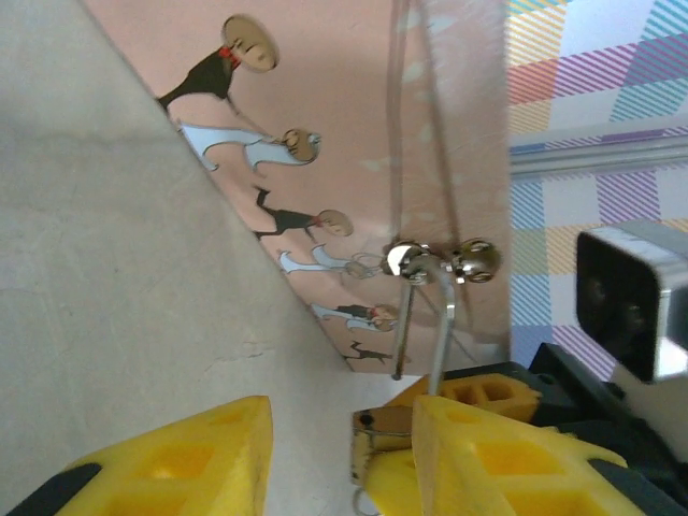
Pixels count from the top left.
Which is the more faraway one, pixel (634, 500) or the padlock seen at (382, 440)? The padlock seen at (382, 440) is deeper.
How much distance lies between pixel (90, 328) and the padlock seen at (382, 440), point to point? roughly 0.092 m
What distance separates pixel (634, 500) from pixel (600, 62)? Approximately 0.648 m.
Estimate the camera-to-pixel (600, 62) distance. Depth: 0.547 m.
